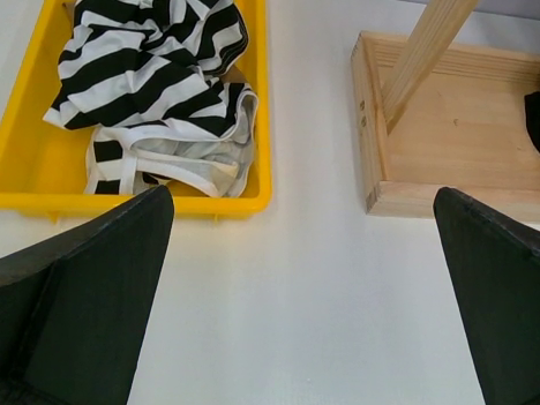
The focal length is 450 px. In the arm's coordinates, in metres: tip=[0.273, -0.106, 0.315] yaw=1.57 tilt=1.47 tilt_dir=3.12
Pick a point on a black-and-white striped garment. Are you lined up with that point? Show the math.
Black-and-white striped garment: pixel (158, 31)
Spot straight below the gripper: (238, 357)
Offset right in the picture: about -0.112 m
Offset up in the picture: about 0.263 m
Picture right, in the arm's axes = (cos(yaw), sin(yaw)) = (cos(1.57), sin(1.57)) = (0.001, 1.000)
Picture up, in the arm's axes = (-sin(yaw), cos(yaw)) = (-1.000, 0.001)
Move = offset right * picture right + offset up * picture up = -0.112 * (0.001, 1.000) + 0.263 * (-1.000, 0.001) = (-0.263, -0.112) m
New position = tip + move = (0.273, -0.106) + (-0.263, -0.112) = (0.010, -0.218) m
Length of the move = sqrt((-0.263)^2 + (-0.112)^2) = 0.286 m
Lined up (within 0.02 m)? 0.286 >= 0.02, so no
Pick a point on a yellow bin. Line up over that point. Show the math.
Yellow bin: pixel (32, 175)
Spot straight below the gripper: (238, 357)
Offset right in the picture: about -0.216 m
Offset up in the picture: about 0.150 m
Picture right, in the arm's axes = (cos(yaw), sin(yaw)) = (cos(1.57), sin(1.57)) = (0.001, 1.000)
Picture up, in the arm's axes = (-sin(yaw), cos(yaw)) = (-1.000, 0.001)
Move = offset right * picture right + offset up * picture up = -0.216 * (0.001, 1.000) + 0.150 * (-1.000, 0.001) = (-0.150, -0.216) m
New position = tip + move = (0.273, -0.106) + (-0.150, -0.216) = (0.123, -0.322) m
Length of the move = sqrt((-0.150)^2 + (-0.216)^2) = 0.263 m
Lined up already (within 0.02 m)? 0.263 >= 0.02, so no
